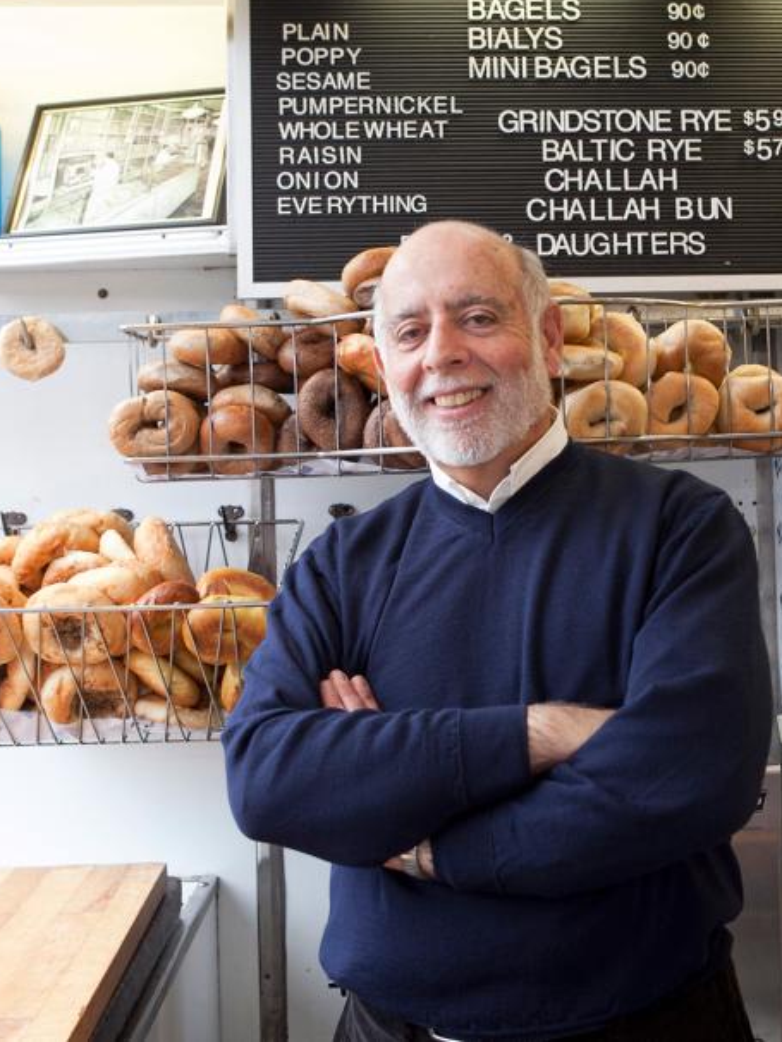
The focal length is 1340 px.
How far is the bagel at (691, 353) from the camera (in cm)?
192.6
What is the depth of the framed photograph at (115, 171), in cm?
239.6
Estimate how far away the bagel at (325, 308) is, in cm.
193.8
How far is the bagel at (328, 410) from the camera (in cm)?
188.8
